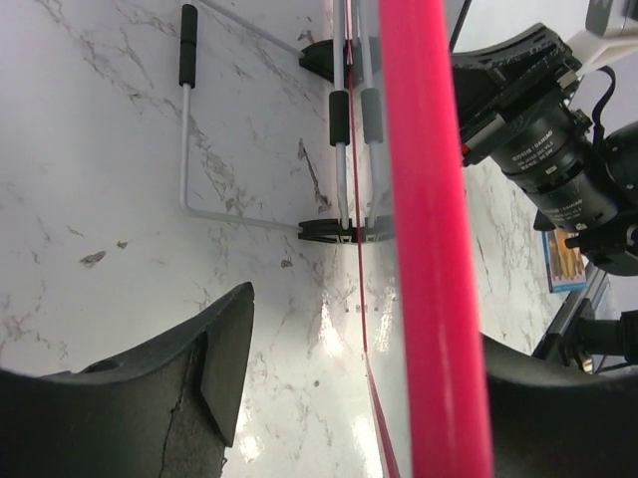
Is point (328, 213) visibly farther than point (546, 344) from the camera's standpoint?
No

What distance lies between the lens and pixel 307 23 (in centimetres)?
34.2

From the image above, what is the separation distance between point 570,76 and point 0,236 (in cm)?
31.8

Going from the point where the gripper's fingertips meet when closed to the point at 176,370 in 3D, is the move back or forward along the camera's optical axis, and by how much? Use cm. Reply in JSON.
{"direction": "back", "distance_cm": 7.5}

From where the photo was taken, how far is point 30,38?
7.93 inches

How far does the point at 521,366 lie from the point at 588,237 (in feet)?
1.005

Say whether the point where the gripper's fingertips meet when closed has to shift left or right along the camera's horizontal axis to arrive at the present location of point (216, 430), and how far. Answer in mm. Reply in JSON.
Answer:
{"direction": "left", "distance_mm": 26}

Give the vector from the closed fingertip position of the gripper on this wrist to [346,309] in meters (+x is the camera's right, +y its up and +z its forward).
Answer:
(0.020, -0.039, 0.179)

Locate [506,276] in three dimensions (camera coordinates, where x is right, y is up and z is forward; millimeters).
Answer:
(257, -50, 549)

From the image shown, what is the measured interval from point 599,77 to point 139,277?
952mm

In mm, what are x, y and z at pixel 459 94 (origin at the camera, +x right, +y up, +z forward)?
(94, 103, 271)

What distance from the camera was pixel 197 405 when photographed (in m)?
0.086

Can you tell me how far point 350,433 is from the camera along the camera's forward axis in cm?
31.4

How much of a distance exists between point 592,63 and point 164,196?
0.919 feet

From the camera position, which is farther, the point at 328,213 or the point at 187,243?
the point at 328,213

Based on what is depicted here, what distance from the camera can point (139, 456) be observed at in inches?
2.53

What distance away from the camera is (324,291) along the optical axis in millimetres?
315

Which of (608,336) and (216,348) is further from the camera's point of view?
(608,336)

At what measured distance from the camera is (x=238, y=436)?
250 millimetres

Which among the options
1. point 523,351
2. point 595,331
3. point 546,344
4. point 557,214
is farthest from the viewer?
point 595,331

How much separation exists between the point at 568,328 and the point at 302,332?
593mm

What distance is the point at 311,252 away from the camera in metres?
0.311

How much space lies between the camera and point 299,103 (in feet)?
1.061

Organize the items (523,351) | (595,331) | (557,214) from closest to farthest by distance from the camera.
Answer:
(557,214) < (523,351) < (595,331)

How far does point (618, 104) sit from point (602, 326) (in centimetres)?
46.1

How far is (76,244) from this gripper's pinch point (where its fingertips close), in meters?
0.140

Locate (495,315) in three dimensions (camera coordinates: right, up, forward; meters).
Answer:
(0.224, -0.097, 0.510)
